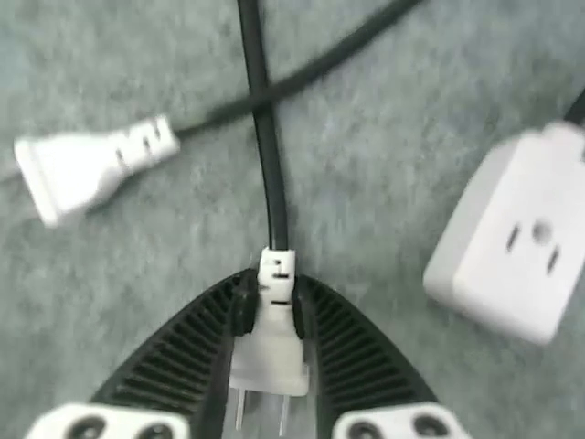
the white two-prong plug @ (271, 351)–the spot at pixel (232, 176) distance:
0.050 m
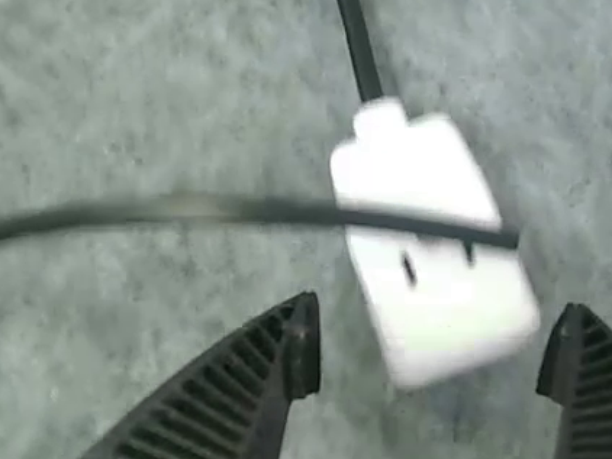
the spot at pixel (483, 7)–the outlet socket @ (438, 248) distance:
0.067 m
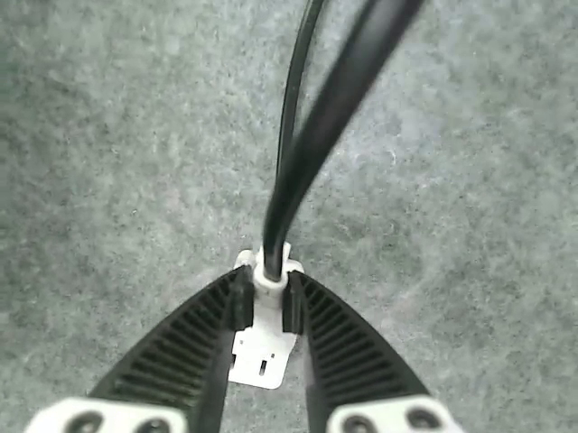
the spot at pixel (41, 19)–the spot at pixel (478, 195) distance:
0.184 m
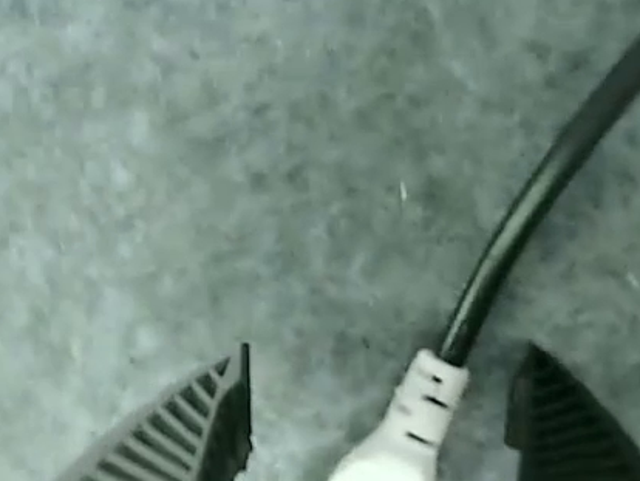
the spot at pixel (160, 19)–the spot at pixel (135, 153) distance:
0.025 m
